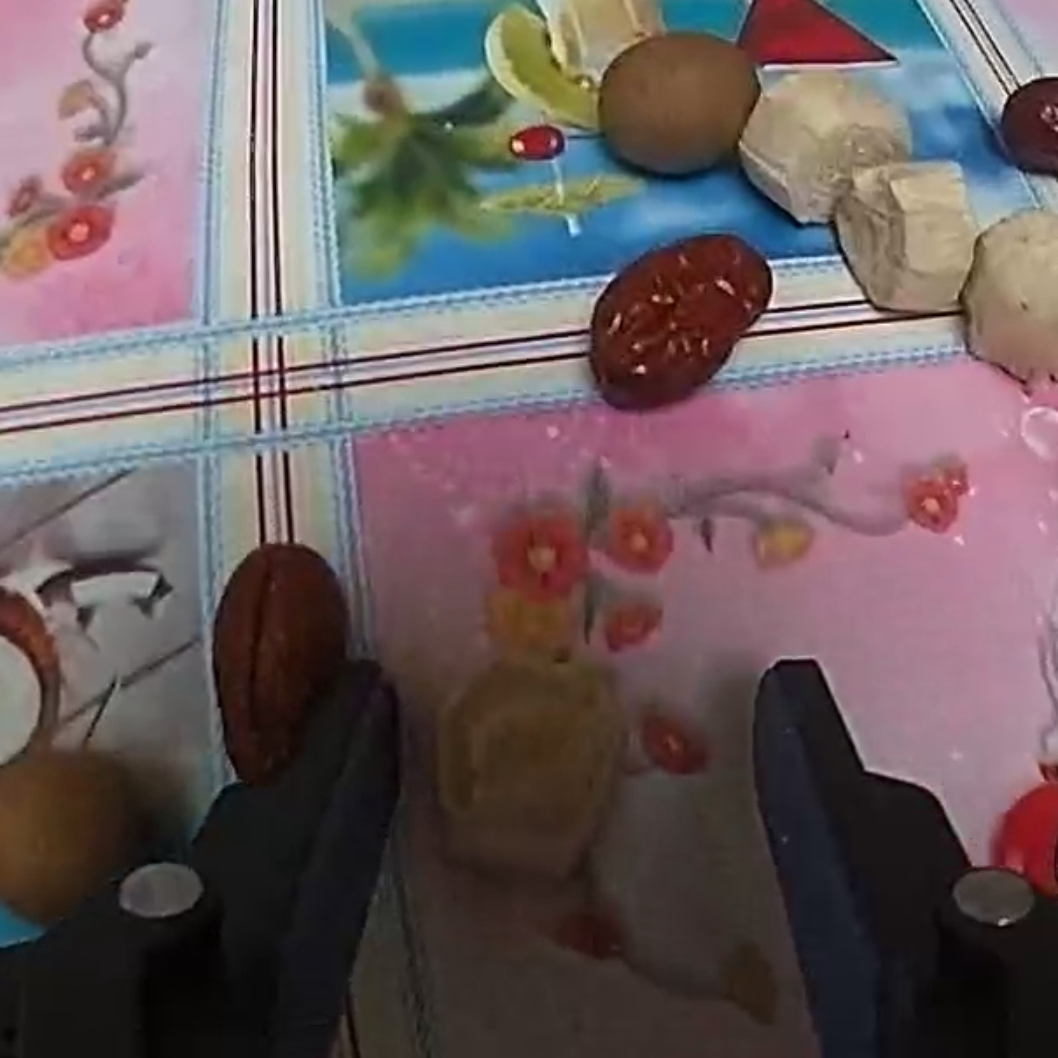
If the small brown round fruit @ (53, 821) is pushed straight away from the dark wrinkled date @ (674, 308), which way does the small brown round fruit @ (53, 821) slide in the image, right or left?
Answer: left
After trading the spots of the small brown round fruit @ (53, 821) and the dark wrinkled date, which way would the small brown round fruit @ (53, 821) have moved in the picture, right or left?
Answer: right
